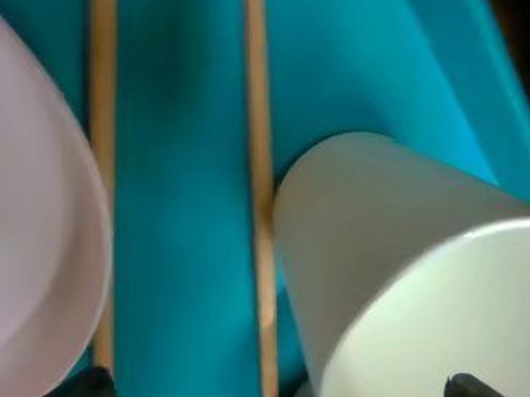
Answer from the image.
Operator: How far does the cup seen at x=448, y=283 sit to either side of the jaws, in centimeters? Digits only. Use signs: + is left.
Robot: -5.1
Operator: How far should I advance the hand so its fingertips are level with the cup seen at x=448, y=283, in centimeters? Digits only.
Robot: 5.4
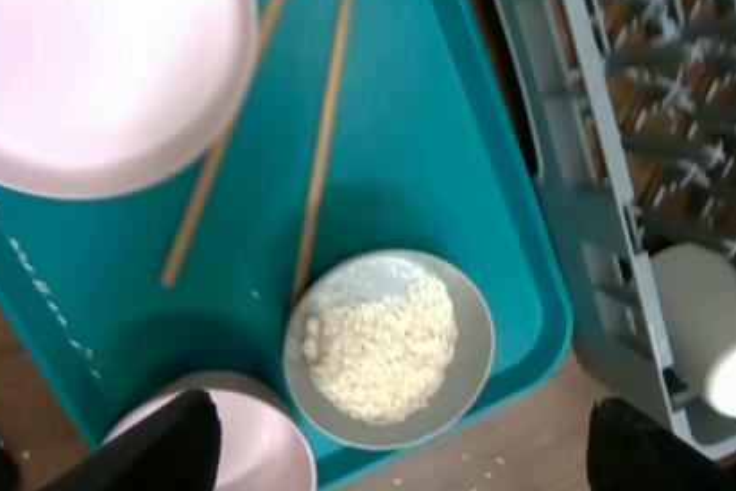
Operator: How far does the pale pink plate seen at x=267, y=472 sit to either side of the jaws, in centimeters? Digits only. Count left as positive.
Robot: 8.6
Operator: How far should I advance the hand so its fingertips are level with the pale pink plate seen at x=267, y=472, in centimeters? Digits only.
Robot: 18.1
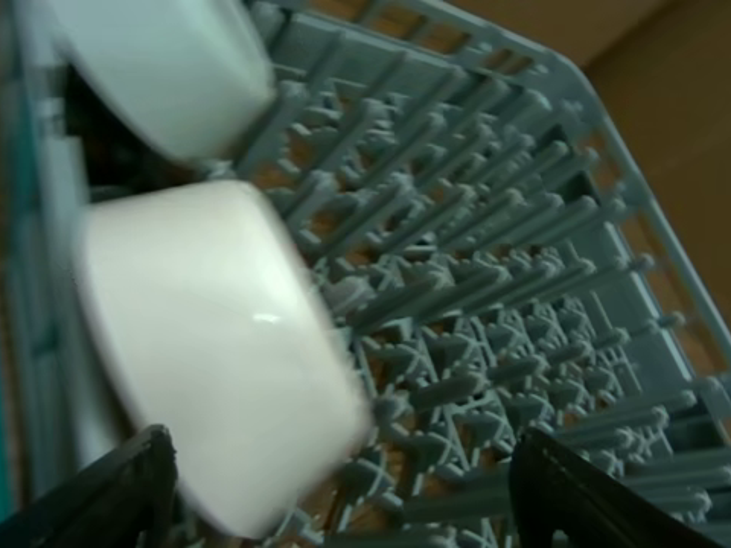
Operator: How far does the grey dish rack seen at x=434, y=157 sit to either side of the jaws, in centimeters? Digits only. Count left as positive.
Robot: -7.7
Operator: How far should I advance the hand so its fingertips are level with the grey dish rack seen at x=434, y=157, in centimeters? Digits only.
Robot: 35.3
